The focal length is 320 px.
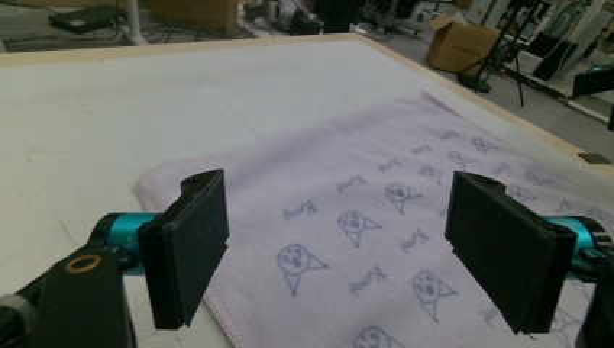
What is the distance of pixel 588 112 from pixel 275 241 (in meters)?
3.348

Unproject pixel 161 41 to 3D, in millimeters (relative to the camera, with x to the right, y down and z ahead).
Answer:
(-875, -795, 1874)

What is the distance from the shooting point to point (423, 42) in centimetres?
312.6

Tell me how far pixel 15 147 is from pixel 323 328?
0.223 meters

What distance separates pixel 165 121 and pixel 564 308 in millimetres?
315

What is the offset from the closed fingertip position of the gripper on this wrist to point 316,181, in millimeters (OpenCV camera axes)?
(-3, -1, 127)

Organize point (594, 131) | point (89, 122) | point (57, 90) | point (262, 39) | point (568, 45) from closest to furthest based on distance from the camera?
point (89, 122) → point (57, 90) → point (262, 39) → point (594, 131) → point (568, 45)

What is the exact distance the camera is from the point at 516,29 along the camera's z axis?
270.5 centimetres

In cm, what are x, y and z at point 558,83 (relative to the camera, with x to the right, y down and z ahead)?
(225.1, -81.2, 279.6)

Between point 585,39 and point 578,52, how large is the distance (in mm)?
105

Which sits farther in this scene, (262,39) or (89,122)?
(262,39)

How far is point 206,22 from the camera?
2090 mm

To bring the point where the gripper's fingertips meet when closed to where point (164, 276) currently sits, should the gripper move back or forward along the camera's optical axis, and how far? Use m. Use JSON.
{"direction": "back", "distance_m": 0.048}

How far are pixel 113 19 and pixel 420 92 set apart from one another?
2.092m

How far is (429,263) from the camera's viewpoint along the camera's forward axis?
0.205m

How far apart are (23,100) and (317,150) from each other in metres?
0.230

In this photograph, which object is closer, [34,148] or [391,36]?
[34,148]

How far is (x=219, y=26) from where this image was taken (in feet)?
6.927

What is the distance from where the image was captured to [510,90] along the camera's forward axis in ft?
8.426

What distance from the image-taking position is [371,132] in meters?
0.316

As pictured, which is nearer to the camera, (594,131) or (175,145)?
(175,145)

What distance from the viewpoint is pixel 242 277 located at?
169 millimetres

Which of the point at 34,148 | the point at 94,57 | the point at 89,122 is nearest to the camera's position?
the point at 34,148

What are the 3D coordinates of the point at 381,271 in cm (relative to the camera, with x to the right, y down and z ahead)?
(4.5, 6.0, 19.2)

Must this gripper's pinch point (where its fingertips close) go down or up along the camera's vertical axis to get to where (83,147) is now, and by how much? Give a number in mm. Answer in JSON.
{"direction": "up", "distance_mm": 26}

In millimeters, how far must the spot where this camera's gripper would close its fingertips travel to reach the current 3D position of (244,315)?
85

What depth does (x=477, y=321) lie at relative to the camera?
0.591 feet
